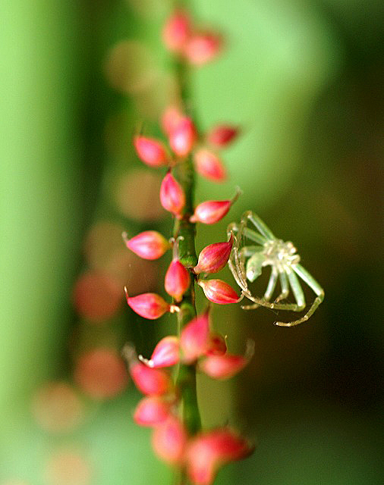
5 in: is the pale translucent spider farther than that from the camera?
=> Nope.
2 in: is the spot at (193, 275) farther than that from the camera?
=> Yep.
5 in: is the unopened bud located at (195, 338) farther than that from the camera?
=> Nope.
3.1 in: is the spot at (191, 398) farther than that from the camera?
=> Nope.
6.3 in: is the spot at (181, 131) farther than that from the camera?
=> Nope.
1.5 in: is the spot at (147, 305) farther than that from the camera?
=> Yep.
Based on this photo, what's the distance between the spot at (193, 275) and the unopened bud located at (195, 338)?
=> Approximately 0.4 in.
